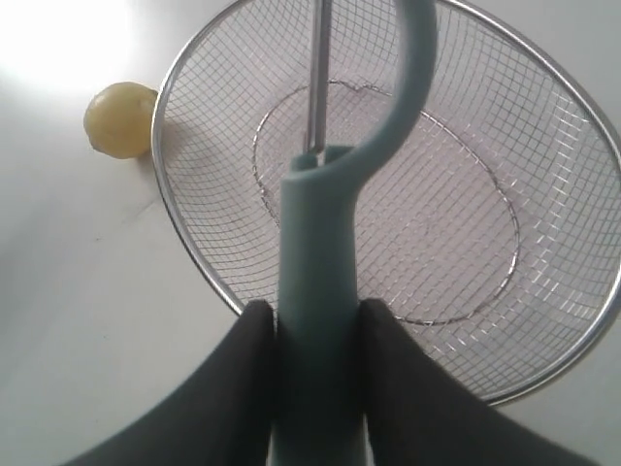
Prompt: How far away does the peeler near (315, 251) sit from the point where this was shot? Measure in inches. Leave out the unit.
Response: 4

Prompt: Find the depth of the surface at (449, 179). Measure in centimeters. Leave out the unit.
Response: 31

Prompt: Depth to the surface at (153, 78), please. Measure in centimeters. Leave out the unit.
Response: 46

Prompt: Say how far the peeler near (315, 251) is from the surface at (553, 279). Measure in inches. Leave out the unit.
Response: 8

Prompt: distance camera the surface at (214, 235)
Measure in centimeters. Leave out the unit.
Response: 36

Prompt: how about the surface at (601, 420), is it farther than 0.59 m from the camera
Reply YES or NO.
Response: NO

